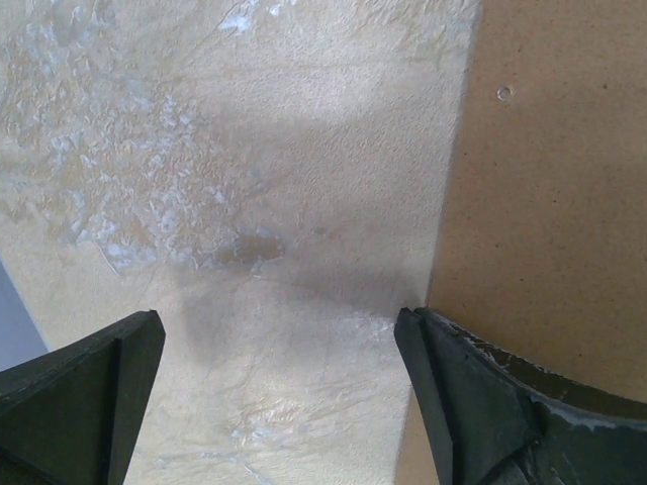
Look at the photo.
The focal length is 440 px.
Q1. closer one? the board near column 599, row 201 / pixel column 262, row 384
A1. the board near column 599, row 201

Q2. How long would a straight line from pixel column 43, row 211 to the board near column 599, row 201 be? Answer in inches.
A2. roughly 7.6 in

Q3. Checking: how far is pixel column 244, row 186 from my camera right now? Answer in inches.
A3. roughly 5.8 in

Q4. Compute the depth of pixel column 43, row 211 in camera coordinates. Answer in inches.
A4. roughly 6.4 in

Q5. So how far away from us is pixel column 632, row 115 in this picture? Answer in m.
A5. roughly 0.122 m

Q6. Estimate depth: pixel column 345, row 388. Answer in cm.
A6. roughly 16.9 cm

